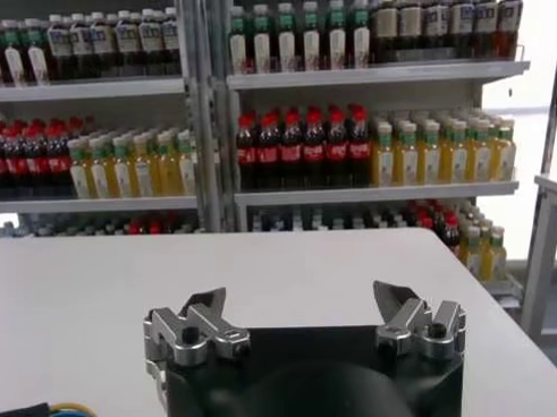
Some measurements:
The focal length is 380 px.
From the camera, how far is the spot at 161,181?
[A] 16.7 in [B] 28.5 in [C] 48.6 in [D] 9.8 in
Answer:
C
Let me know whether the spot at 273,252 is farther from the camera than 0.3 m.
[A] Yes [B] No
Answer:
A
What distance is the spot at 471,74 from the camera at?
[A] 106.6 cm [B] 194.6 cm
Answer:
A
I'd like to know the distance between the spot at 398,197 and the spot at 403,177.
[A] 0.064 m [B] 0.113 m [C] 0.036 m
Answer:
A
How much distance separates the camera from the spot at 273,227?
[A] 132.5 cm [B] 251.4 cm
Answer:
A
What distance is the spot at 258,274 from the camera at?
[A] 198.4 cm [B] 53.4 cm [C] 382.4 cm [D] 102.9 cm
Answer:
B
